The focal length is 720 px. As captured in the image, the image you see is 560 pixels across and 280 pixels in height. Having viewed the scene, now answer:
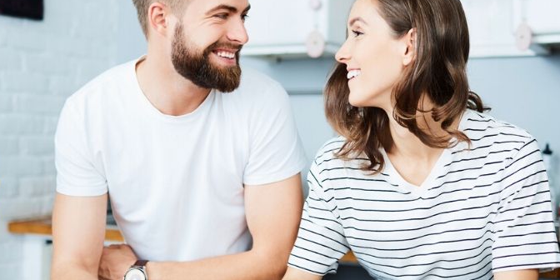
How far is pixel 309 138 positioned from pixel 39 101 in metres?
1.12

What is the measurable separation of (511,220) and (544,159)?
1.23 metres

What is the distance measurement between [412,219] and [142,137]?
67 cm

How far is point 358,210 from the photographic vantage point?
1448 millimetres

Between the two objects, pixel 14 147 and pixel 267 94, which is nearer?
pixel 267 94

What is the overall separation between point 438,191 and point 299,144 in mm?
473

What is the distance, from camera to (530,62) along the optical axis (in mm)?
2576

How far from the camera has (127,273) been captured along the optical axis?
1.59 m

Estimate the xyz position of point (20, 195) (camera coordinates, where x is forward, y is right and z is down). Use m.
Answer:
(2.91, -1.05, 0.22)

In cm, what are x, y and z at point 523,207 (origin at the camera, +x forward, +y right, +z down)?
(132, 45, 12)

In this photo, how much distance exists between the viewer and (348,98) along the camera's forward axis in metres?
1.55

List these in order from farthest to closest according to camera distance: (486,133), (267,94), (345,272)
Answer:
1. (345,272)
2. (267,94)
3. (486,133)

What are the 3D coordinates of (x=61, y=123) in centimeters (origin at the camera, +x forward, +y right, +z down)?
(169, -51, -4)

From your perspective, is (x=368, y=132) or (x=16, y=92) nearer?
(x=368, y=132)

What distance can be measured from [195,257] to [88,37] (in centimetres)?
182

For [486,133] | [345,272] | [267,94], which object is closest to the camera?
[486,133]

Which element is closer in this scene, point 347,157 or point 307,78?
point 347,157

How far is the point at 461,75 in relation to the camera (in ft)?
4.75

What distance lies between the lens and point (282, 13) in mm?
2637

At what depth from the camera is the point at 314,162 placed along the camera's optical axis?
1.58 m

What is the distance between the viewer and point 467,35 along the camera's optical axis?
1.49 meters

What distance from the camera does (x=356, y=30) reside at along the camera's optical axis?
149 cm

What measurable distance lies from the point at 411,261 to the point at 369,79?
0.37 m
